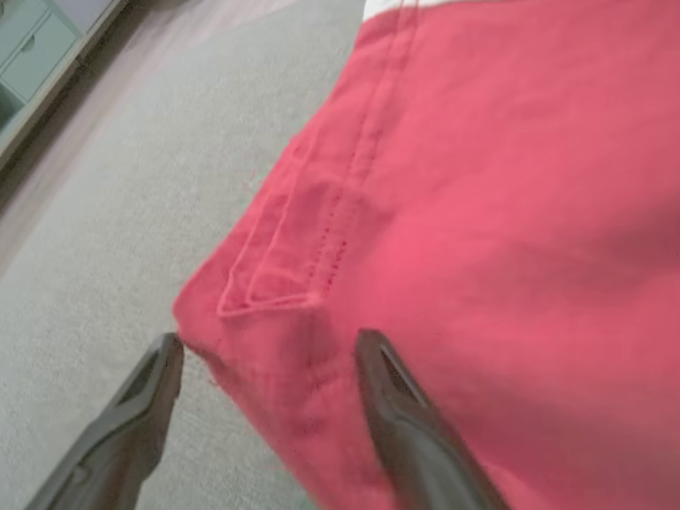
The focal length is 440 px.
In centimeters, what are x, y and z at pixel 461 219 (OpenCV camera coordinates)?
(2.6, -0.7, 10.3)

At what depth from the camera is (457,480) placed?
67 millimetres

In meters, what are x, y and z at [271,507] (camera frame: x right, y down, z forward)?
(-0.021, 0.081, 0.130)

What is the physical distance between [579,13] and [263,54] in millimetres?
257

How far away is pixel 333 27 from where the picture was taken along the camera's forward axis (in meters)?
0.294

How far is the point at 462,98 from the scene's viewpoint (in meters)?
0.120

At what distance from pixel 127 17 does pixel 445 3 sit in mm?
2882

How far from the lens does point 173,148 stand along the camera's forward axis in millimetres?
307

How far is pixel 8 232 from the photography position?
150.9 centimetres

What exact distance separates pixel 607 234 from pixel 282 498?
11.3 cm

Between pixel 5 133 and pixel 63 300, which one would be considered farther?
pixel 5 133

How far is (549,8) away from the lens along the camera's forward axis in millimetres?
120

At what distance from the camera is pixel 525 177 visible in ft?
0.328

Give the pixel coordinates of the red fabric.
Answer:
(536, 265)

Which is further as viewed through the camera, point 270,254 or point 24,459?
point 24,459

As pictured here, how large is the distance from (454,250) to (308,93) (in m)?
0.181

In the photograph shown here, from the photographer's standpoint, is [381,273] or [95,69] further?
[95,69]

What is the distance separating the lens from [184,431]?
6.38 inches
